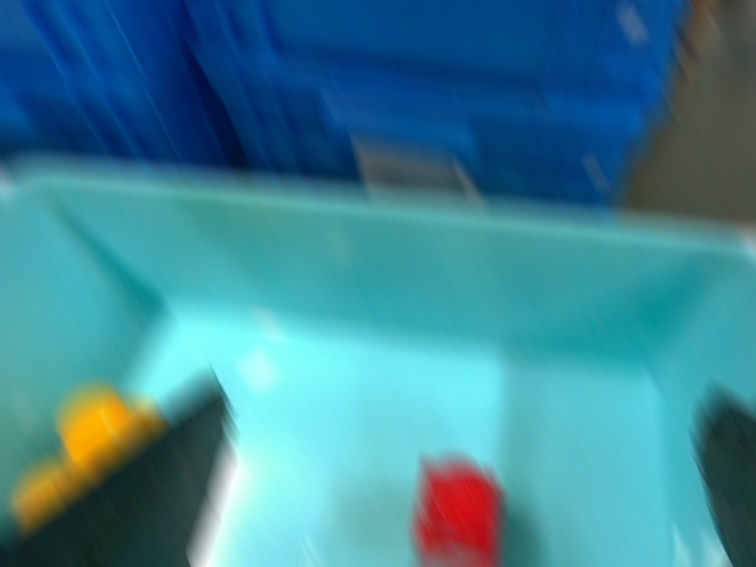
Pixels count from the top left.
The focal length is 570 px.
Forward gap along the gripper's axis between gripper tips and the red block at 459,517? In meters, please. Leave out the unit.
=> 0.061
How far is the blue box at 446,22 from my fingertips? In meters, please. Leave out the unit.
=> 0.294
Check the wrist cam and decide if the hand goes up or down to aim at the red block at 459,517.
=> down
